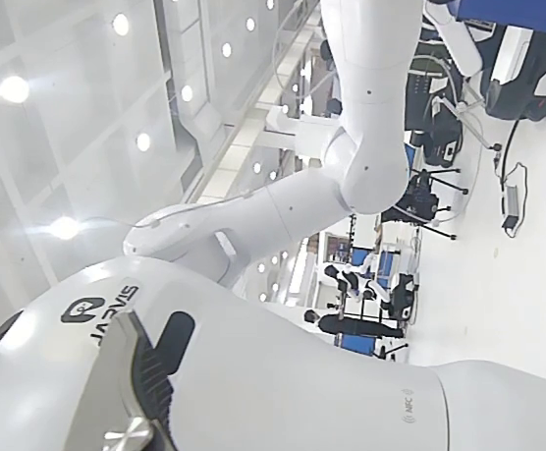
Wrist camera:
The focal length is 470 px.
With the surface at column 334, row 297 as zero, what's the depth of the surface at column 137, row 102?
Answer:
0.83 m
Of the surface at column 131, row 152 and the surface at column 32, row 176, which one is farther from the camera?
Answer:
the surface at column 131, row 152
For this image, determine the depth of the surface at column 257, row 362.
Answer:
0.44 m
Let me know whether the surface at column 361, row 258 is farther from the camera than 1.7 m. Yes or no?
Answer:
yes
How far off is the surface at column 85, row 221 from whoever took this picture?
Answer:
4.76 m
